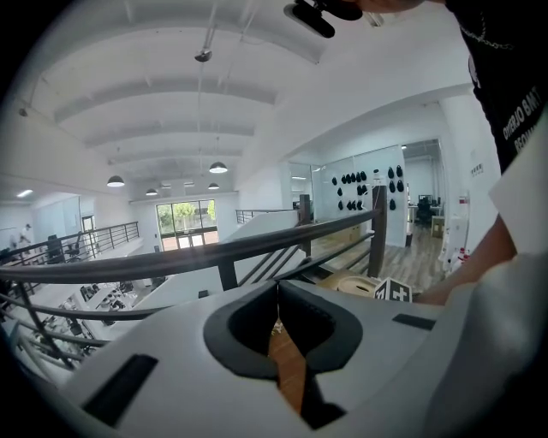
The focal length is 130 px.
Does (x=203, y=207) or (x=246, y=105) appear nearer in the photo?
(x=246, y=105)

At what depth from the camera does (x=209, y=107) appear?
2326 millimetres

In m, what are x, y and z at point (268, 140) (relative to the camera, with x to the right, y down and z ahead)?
(-0.175, -2.009, 3.026)

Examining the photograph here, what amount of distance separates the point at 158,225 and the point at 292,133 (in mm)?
7423

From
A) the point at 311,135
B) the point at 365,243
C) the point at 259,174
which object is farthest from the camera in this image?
the point at 259,174

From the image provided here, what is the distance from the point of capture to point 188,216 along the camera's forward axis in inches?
232.59

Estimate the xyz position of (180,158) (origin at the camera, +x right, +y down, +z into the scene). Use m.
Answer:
(-3.845, -2.439, 4.277)

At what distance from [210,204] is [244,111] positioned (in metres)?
4.818

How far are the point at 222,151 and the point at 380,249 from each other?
218.15 inches

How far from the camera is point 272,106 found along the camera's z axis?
2594 mm

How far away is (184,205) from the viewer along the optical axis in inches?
223.70

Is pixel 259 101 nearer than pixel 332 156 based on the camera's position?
Yes

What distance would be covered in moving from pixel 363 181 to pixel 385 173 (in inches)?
23.47

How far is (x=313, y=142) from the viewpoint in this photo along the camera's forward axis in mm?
1935

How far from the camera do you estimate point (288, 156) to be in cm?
265.9

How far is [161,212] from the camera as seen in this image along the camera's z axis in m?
5.423

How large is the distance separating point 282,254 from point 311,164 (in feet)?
9.485

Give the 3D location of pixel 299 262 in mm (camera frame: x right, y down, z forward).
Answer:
(442, 804, 2293)

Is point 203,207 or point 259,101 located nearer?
point 259,101

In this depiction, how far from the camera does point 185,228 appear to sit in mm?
5981

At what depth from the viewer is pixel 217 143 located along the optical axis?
3890 millimetres

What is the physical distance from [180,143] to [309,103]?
4.104 metres

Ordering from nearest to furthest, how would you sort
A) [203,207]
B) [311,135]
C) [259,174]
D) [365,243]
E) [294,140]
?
1. [311,135]
2. [294,140]
3. [365,243]
4. [259,174]
5. [203,207]
